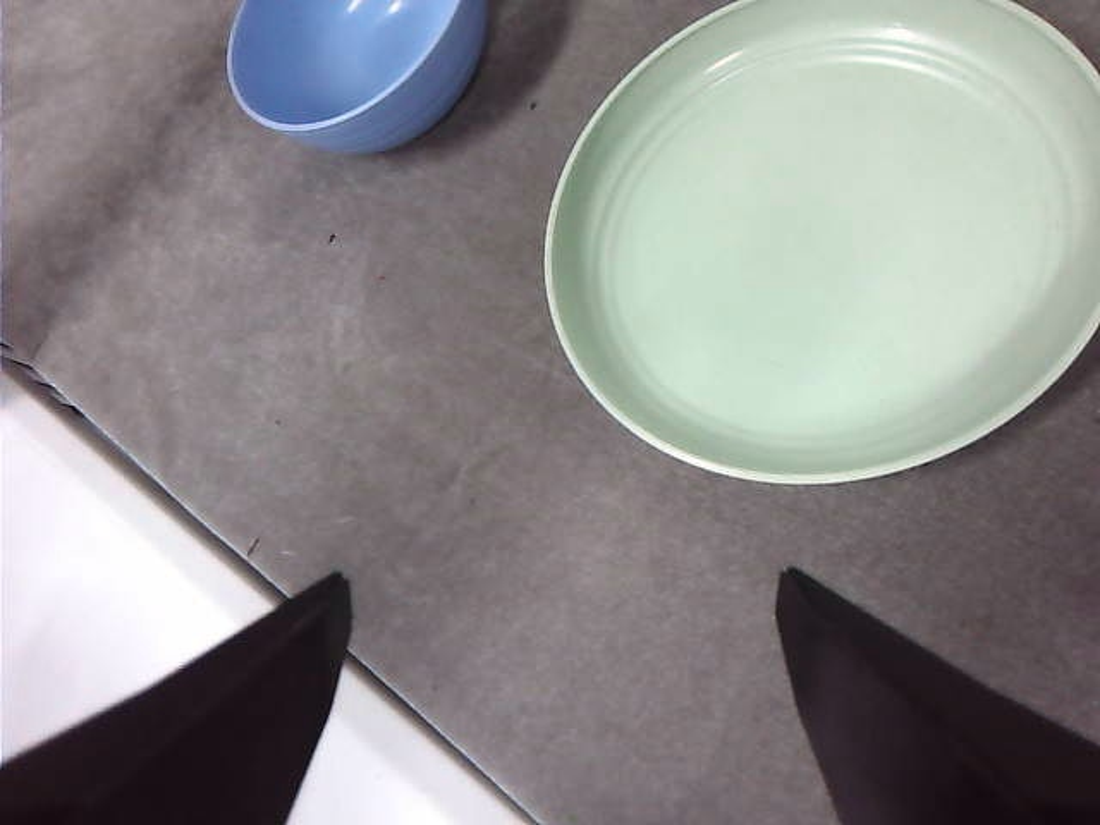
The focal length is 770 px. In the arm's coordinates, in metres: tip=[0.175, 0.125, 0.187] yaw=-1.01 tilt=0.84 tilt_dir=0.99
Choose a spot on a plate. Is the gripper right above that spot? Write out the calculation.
Plate: pixel (825, 232)
Spot straight below the gripper: (765, 662)
Error right in the picture ≈ 0.038 m
Error up in the picture ≈ 0.157 m
Picture right, in the arm's axes = (cos(yaw), sin(yaw)) = (cos(-1.01), sin(-1.01)) = (0.532, -0.847)
Picture up, in the arm's axes = (-sin(yaw), cos(yaw)) = (0.847, 0.532)
Move = error right × picture right + error up × picture up = 0.038 × (0.532, -0.847) + 0.157 × (0.847, 0.532) = (0.153, 0.051) m
Goal = tip + move = (0.175, 0.125) + (0.153, 0.051) = (0.328, 0.176) m
Length of the move = √(0.153² + 0.051²) = 0.161 m
Lined up (within 0.02 m)? 0.161 ≥ 0.02, so no
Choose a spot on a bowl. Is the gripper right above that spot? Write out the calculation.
Bowl: pixel (353, 71)
Spot straight below the gripper: (765, 662)
Error right in the picture ≈ -0.188 m
Error up in the picture ≈ 0.306 m
Picture right, in the arm's axes = (cos(yaw), sin(yaw)) = (cos(-1.01), sin(-1.01)) = (0.532, -0.847)
Picture up, in the arm's axes = (-sin(yaw), cos(yaw)) = (0.847, 0.532)
Move = error right × picture right + error up × picture up = -0.188 × (0.532, -0.847) + 0.306 × (0.847, 0.532) = (0.159, 0.322) m
Goal = tip + move = (0.175, 0.125) + (0.159, 0.322) = (0.334, 0.447) m
Length of the move = √(0.159² + 0.322²) = 0.359 m
Lined up (within 0.02 m)? 0.359 ≥ 0.02, so no
